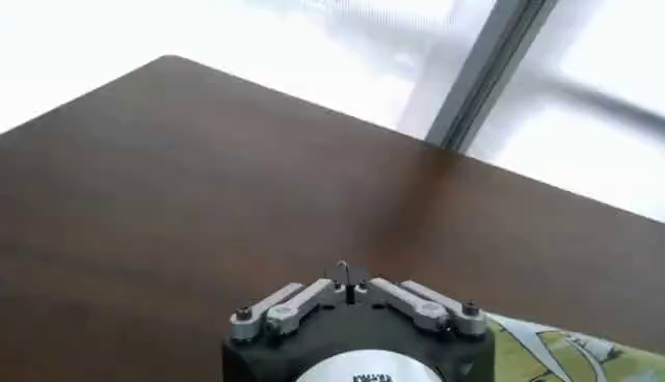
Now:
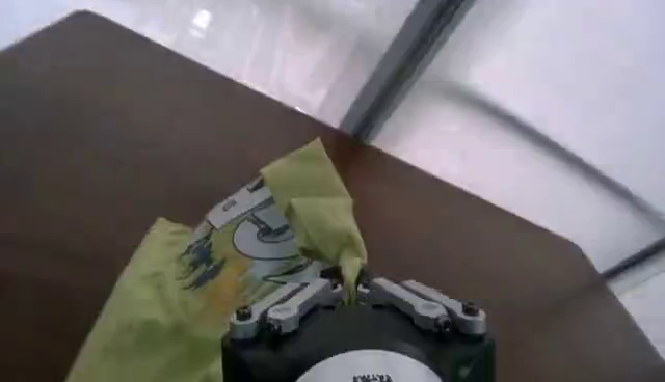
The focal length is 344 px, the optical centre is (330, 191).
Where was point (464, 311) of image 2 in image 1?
on the gripper
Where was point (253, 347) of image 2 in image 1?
on the gripper
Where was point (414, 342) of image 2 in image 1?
on the gripper
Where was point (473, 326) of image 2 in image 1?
on the gripper
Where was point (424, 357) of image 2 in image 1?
on the gripper
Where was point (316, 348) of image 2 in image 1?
on the gripper
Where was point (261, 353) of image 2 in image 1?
on the gripper
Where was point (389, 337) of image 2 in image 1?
on the gripper
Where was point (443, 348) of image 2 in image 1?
on the gripper
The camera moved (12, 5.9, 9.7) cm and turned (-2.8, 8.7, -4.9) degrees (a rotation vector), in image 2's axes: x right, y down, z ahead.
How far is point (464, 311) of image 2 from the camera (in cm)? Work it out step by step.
In image 1: it moves with the camera, so can't triangulate
Depth ≈ 13.1 cm
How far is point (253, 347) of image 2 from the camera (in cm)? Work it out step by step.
In image 1: it moves with the camera, so can't triangulate
Depth ≈ 11.8 cm
